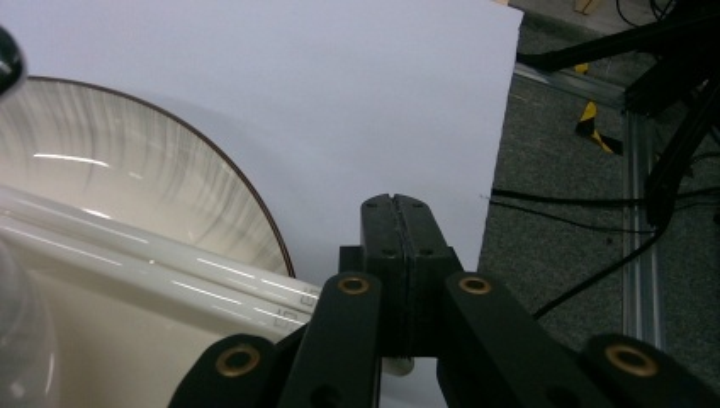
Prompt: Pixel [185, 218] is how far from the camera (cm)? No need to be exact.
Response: around 11 cm

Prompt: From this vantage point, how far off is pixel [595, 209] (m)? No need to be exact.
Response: around 0.87 m

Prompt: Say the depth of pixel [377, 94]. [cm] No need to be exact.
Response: around 17 cm

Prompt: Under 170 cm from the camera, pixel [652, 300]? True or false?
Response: true

